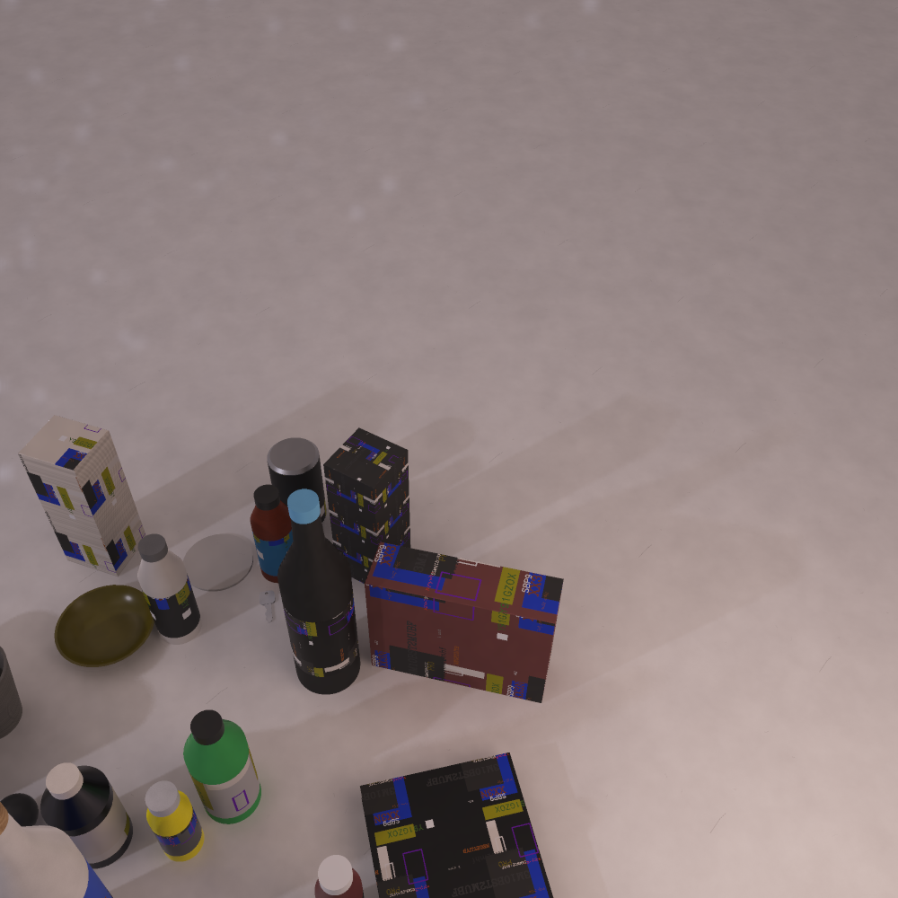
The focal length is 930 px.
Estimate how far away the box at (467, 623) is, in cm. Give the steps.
Real span ≈ 20.4 cm
Endpoints: (367, 603), (552, 641)
Apparent span = √((552 - 367)² + (641 - 603)²) = 189 px
Depth = focal length × real span / apparent span = 930 × 20.4 / 189 = 100.4 cm
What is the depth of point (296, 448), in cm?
118.4
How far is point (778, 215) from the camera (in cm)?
180.4
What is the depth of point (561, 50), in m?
2.321
